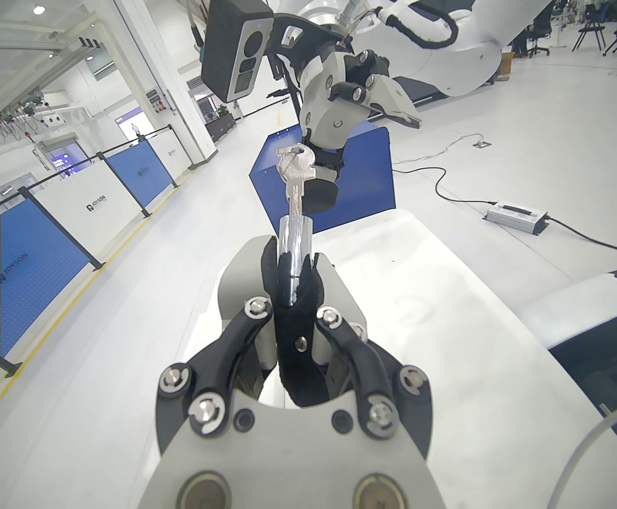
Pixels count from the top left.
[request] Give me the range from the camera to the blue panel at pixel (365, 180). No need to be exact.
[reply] 67cm
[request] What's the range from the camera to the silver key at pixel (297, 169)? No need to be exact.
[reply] 14cm
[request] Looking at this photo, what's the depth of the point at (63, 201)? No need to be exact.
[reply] 268cm
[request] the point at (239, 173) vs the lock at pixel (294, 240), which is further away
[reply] the point at (239, 173)
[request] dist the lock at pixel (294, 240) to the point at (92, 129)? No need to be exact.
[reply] 707cm
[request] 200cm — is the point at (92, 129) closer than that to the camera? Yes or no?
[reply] no
